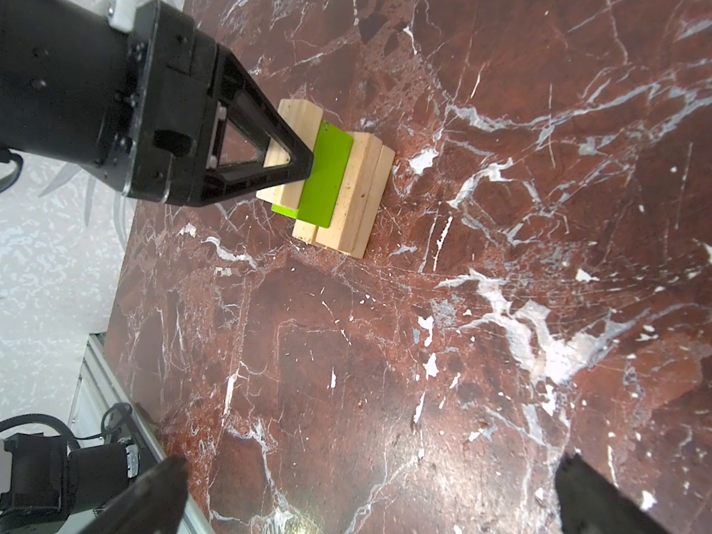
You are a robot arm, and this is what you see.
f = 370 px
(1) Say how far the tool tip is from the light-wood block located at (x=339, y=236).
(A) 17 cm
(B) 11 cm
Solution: A
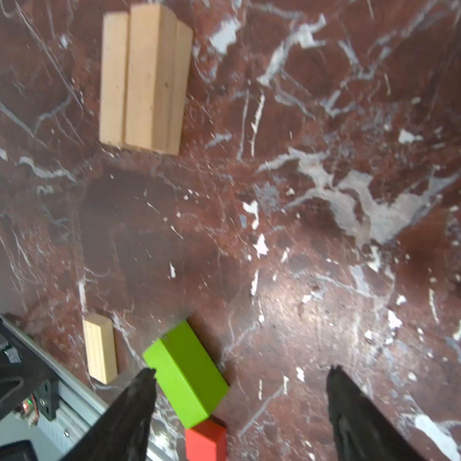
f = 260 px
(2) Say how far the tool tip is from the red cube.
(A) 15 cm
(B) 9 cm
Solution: A
